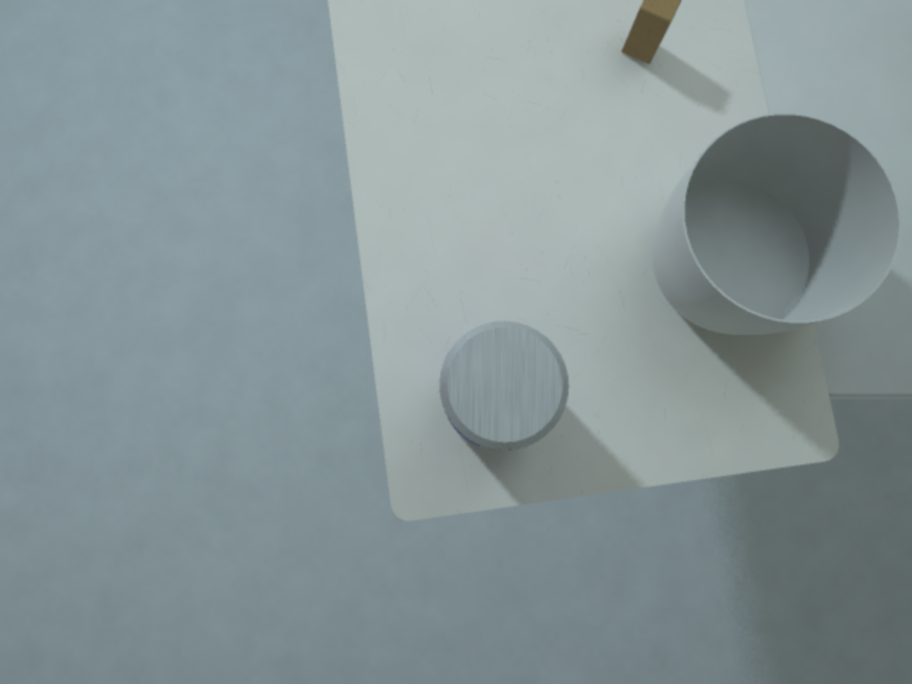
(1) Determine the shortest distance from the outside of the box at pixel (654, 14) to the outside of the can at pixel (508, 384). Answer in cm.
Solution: About 23 centimetres.
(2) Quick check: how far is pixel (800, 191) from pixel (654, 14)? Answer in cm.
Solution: About 15 centimetres.
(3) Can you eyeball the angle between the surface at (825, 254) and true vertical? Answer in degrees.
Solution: About 9 deg.
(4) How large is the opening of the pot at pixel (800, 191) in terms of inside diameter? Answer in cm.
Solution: About 12 centimetres.
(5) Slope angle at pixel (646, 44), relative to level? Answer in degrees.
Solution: About 90 deg.
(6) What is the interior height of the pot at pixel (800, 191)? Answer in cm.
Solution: About 9 centimetres.
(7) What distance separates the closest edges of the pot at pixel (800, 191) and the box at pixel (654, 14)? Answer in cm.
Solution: About 9 centimetres.
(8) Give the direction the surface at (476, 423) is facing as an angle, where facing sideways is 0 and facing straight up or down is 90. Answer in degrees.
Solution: About 88 deg.
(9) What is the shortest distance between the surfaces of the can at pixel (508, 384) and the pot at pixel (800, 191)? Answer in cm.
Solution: About 10 centimetres.
